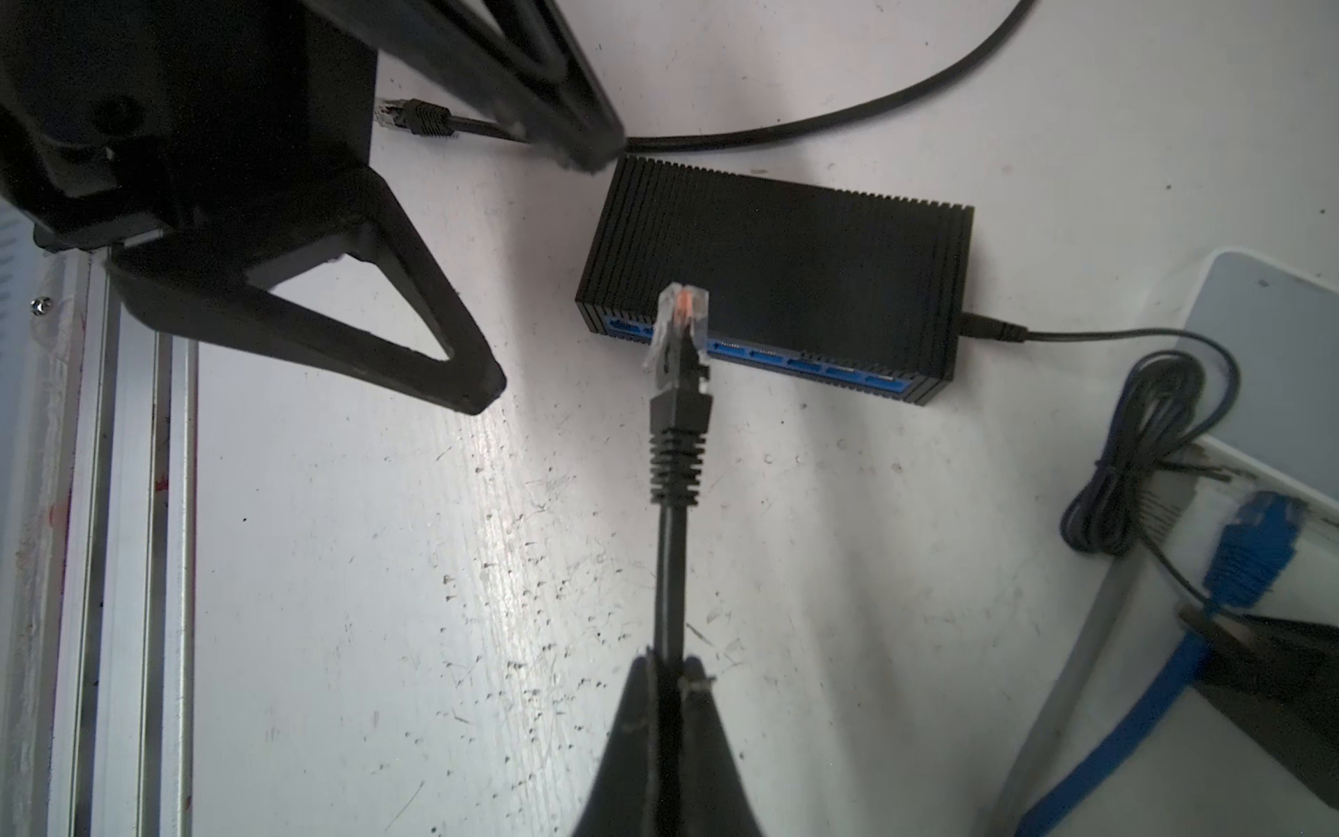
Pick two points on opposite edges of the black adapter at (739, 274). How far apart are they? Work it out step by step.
True span ≈ 13.9 cm
Opposite edges: (590, 252), (960, 307)
Apparent span = sqrt((960 - 590)^2 + (307 - 252)^2) = 374 px
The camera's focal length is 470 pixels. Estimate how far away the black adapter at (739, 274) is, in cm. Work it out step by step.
Distance from the camera = focal length * true span / apparent span = 470 * 13.9 / 374 = 17.5 cm
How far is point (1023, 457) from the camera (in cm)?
17.6
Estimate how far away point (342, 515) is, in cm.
20.3
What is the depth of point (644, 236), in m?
0.19
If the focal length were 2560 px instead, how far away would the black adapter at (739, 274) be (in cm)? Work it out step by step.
Distance from the camera = focal length * true span / apparent span = 2560 * 13.9 / 374 = 95.1 cm
